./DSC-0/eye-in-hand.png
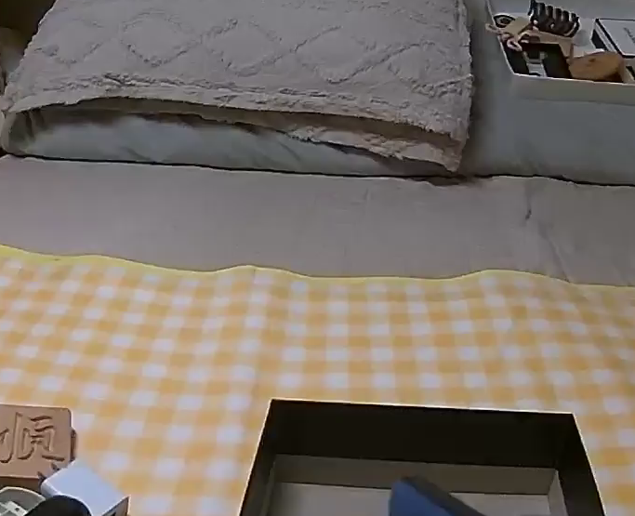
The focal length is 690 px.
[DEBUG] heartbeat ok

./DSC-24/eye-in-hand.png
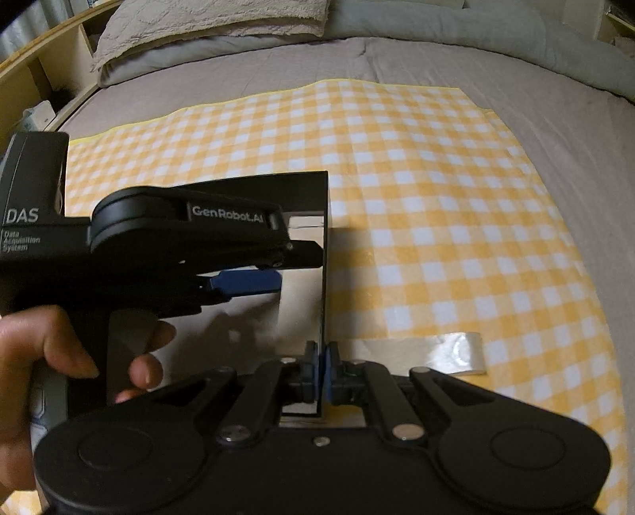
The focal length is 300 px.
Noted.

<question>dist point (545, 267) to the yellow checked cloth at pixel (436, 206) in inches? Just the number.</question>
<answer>5.2</answer>
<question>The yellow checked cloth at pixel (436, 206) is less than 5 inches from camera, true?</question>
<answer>No</answer>
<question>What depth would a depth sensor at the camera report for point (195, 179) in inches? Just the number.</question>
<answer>13.4</answer>
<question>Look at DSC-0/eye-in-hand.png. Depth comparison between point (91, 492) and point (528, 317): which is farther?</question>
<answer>point (528, 317)</answer>
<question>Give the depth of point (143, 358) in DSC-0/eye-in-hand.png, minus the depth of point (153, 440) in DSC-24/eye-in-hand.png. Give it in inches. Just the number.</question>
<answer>21.5</answer>
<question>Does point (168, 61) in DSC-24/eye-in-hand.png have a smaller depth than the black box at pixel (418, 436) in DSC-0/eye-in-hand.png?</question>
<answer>No</answer>
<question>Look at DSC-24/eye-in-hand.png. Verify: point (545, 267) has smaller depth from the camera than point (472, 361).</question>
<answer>No</answer>
